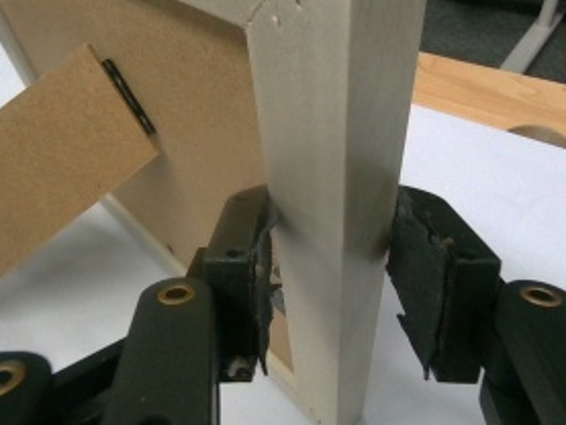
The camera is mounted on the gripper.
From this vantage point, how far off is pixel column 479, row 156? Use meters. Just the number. 0.293
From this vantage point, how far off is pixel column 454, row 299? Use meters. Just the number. 0.074
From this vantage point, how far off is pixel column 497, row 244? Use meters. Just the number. 0.247
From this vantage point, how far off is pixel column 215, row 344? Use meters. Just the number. 0.060
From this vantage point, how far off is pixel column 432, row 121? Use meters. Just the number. 0.320
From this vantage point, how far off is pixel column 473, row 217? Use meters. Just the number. 0.262
